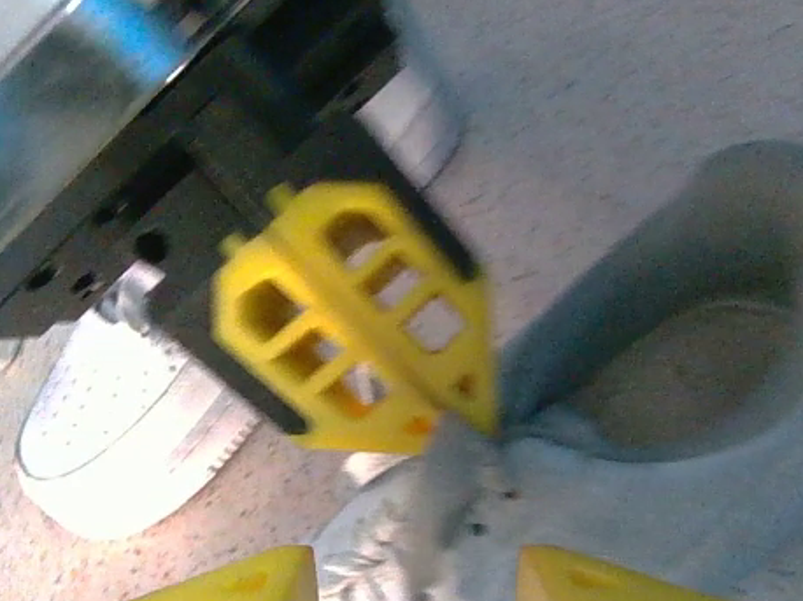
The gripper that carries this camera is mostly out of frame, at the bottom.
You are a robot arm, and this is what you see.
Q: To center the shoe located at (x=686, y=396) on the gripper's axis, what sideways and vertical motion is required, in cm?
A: right by 9.2 and down by 5.1
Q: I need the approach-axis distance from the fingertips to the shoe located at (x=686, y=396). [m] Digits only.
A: 0.128
